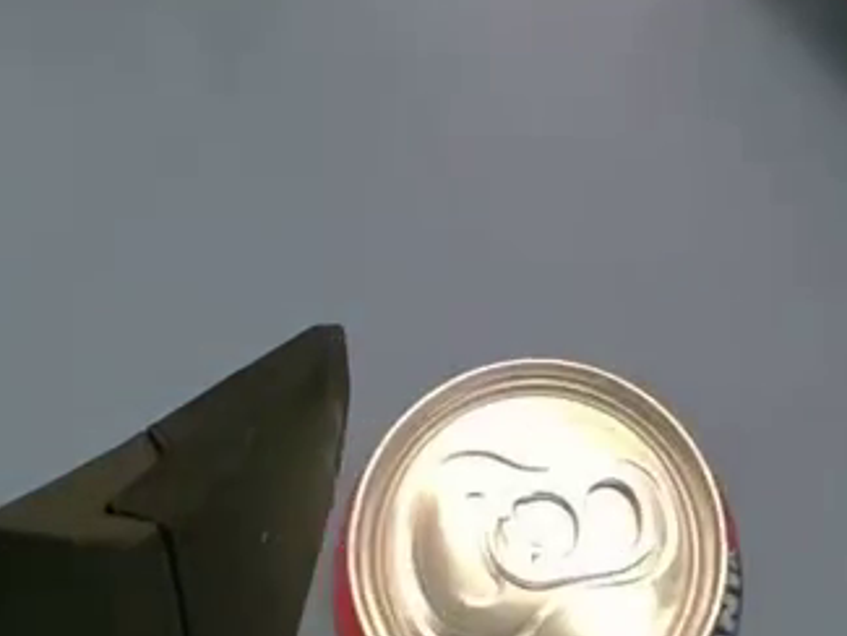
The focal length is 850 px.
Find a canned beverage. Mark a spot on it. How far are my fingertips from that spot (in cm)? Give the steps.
Where the fingertips would meet: at (623, 379), depth ≈ 10.9 cm
Canned beverage: at (540, 553), depth ≈ 12.1 cm
Ahead = object depth − fingertip depth = 12.1 − 10.9 = 1.2 cm
Right of the fingertips ≈ -1.1 cm
Down from the fingertips ≈ 2.7 cm
Distance = √(ahead² + right² + down²) = √(1.2² + (-1.1)² + 2.7²) = 3.2 cm
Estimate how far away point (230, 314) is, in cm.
27.8
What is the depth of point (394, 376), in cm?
26.2
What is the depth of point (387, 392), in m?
0.259
